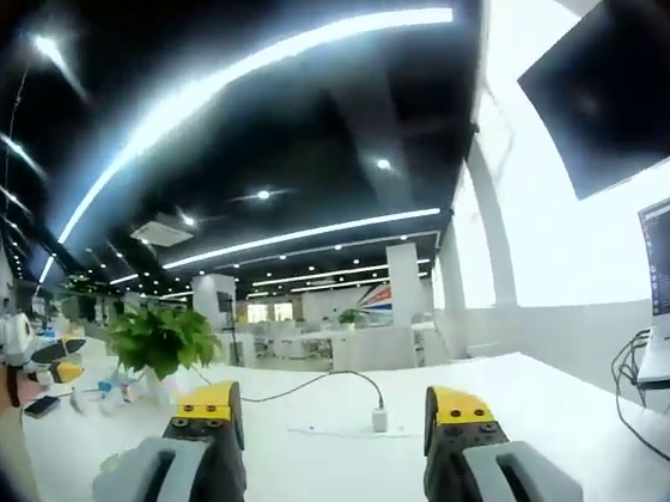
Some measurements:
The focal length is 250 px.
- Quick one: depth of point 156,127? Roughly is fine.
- The depth is 169 cm.
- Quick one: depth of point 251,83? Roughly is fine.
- The depth is 175 cm.
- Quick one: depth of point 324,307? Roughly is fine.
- The depth is 517 cm.
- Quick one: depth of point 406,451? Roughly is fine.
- The depth is 33 cm.
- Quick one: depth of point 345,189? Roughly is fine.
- The depth is 341 cm.
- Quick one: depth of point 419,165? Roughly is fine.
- The depth is 298 cm.
